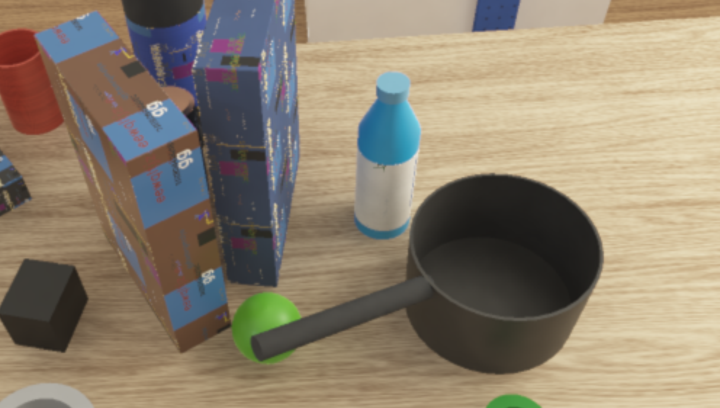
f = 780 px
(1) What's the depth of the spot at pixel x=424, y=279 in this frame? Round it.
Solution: Depth: 0.69 metres.
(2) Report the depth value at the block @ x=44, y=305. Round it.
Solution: Depth: 0.70 metres.
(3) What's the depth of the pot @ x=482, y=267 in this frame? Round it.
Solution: I'd estimate 0.81 metres.
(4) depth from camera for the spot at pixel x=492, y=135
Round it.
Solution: Maybe 0.95 metres.
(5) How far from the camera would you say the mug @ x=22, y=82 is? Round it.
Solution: It's roughly 0.87 metres from the lens.
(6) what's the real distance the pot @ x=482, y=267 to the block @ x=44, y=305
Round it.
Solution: About 0.44 metres, straight-line.
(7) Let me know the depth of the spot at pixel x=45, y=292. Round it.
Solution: Its depth is about 0.71 metres.
